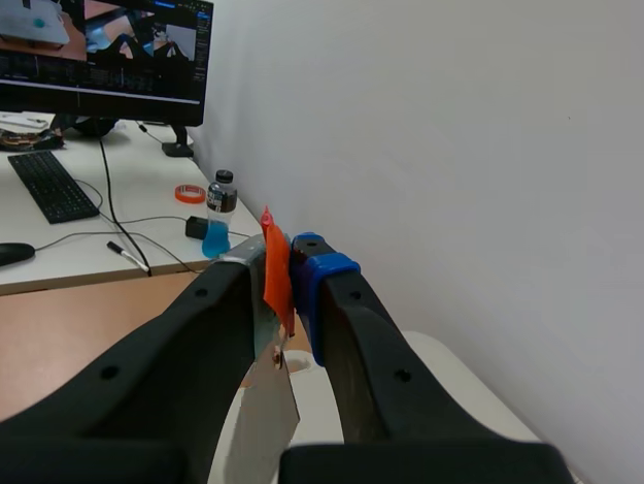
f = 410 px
Input: What depth does the camera see the orange handle at (274, 278) at? A rough figure will do.
Output: Estimated at 11 cm.
Input: What's the camera depth reading for the surface at (137, 233)? A rough figure will do.
Output: Around 101 cm.
Input: I want to know how far the surface at (592, 407) is from the camera. A rough figure will do.
Output: I'd estimate 51 cm.
Input: distance the orange handle at (274, 278) and the surface at (137, 233)
A rough figure will do.
Output: That's roughly 101 cm.
Input: Which of the surface at (476, 363) and the surface at (517, 23) is at the greater distance from the camera?
Output: It would be the surface at (476, 363).
Input: whether the surface at (575, 95) is farther from the viewer than the surface at (179, 113)
Output: No
